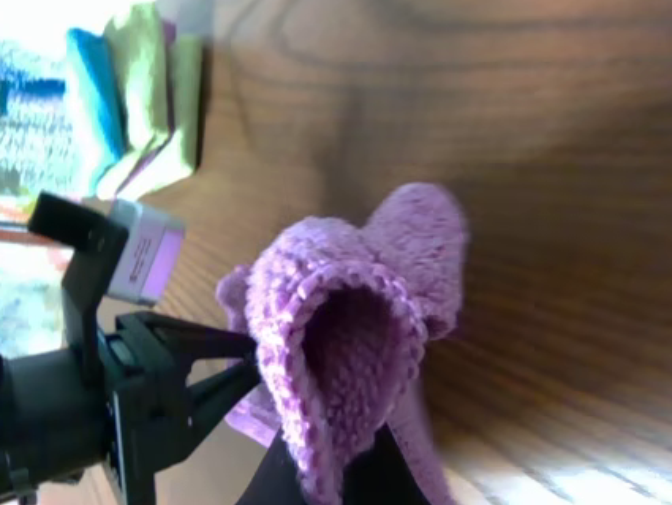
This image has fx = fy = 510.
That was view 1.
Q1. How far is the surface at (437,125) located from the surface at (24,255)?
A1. about 106.3 cm

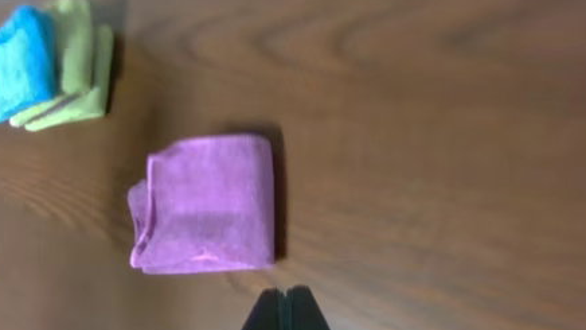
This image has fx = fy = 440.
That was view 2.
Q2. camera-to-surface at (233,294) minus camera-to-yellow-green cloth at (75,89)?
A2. about -12.9 cm

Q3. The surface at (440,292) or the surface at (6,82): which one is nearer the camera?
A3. the surface at (440,292)

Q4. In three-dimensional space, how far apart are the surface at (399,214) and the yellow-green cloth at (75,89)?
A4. about 42.0 cm

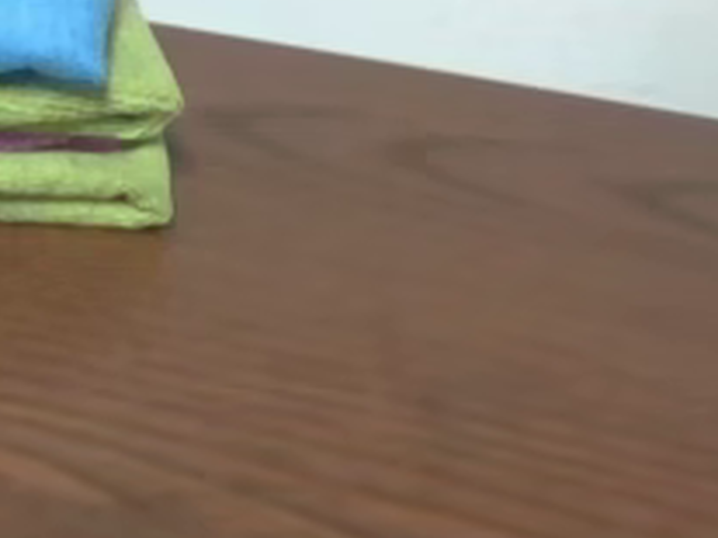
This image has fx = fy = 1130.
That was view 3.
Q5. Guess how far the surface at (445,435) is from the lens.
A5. about 37.6 cm

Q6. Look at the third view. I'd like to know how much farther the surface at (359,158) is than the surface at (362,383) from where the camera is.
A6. about 13.7 cm

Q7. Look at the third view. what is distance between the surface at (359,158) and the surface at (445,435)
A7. about 18.7 cm

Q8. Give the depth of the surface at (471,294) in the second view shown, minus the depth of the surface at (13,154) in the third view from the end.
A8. -68.2 cm

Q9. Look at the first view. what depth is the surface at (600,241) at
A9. about 16.2 cm

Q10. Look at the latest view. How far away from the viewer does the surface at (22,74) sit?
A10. about 40.2 cm

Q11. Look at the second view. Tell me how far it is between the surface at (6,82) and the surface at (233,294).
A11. about 42.1 cm

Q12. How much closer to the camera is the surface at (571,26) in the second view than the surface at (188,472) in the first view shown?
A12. 7.8 cm

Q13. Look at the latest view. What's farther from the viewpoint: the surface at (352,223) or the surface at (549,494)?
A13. the surface at (352,223)

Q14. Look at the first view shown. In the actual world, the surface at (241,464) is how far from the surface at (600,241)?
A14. about 25.9 cm

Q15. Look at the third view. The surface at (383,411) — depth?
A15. about 38.0 cm

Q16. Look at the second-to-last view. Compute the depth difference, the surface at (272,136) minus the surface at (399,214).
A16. about 7.6 cm

